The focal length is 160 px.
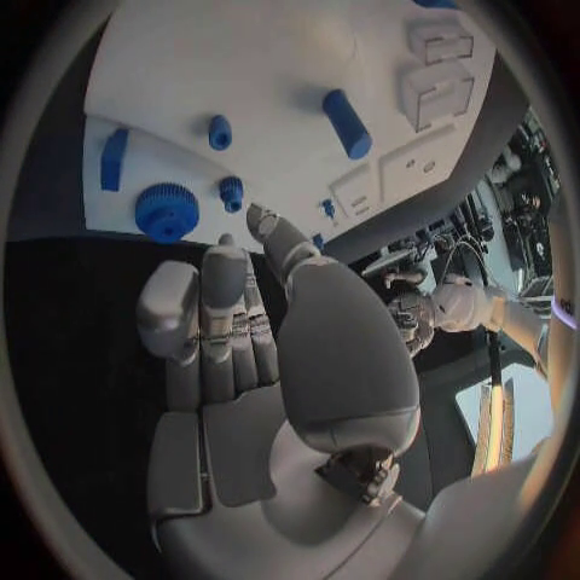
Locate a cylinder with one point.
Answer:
(347, 123)

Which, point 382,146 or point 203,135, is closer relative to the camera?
point 203,135

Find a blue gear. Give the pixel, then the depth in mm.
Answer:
[168, 212], 108 mm

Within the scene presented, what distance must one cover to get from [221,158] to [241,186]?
0.03 m

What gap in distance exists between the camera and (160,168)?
0.277ft

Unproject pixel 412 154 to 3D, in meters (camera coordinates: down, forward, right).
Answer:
(-0.129, 0.131, 0.151)

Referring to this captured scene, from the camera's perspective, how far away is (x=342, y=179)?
0.17 m

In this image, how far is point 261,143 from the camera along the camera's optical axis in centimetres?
9.5

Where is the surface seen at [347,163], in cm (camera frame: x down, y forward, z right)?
(-10.9, 14.8, 6.6)

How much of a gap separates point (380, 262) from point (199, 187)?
5.605 ft

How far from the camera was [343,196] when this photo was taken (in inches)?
7.60

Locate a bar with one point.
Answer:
[115, 157]

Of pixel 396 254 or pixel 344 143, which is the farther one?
pixel 396 254

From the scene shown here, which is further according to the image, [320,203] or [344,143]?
[320,203]

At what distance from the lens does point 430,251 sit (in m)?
1.05

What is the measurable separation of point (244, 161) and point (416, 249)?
5.685ft

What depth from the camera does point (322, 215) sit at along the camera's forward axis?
24.1 cm

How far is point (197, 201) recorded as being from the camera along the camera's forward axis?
13.0 cm

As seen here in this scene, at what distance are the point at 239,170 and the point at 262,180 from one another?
0.03 metres

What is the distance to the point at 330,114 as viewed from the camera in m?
0.08
